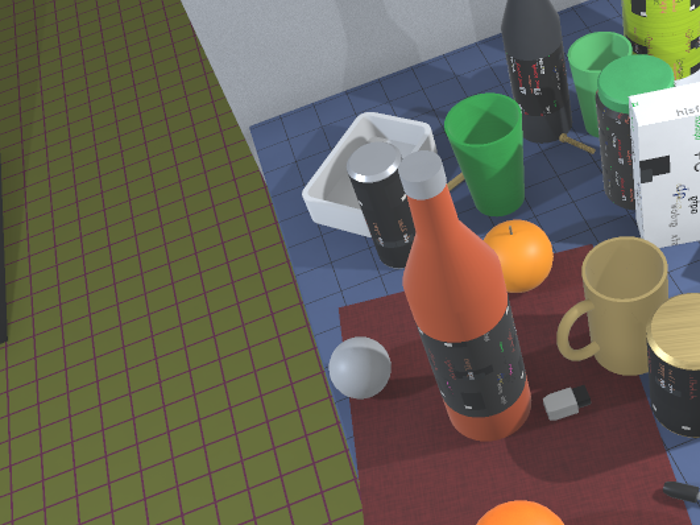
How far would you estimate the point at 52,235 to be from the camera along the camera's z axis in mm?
2279

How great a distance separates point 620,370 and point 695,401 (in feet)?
0.345

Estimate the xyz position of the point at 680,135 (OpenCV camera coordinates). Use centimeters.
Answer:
(28.5, -11.0, 84.1)

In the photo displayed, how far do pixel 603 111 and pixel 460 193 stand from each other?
20.6 centimetres

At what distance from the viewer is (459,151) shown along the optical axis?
96.6cm

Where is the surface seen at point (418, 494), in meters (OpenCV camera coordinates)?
(0.059, 0.198, 0.850)

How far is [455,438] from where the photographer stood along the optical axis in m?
0.875

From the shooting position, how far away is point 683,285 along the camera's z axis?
3.000 ft

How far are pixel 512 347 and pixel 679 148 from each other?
9.36 inches

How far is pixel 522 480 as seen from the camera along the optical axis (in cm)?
83.1

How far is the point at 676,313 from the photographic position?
76.6 cm

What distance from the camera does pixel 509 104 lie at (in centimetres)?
98.1

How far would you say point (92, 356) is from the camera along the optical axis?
2009 millimetres

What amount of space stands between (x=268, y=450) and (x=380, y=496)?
3.022 feet

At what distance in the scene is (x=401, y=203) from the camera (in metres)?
0.954

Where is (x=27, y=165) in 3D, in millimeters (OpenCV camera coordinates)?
(-767, -231, 2470)
